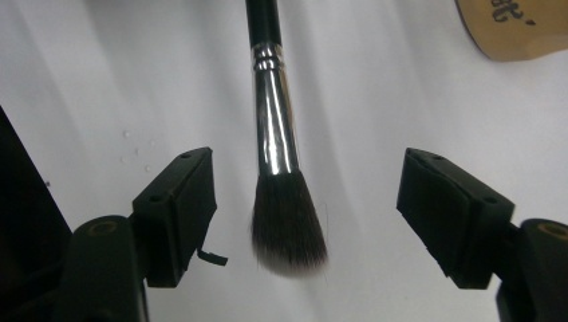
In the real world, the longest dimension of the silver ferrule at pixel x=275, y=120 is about 46 millimetres.
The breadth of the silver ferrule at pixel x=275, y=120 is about 10 millimetres.
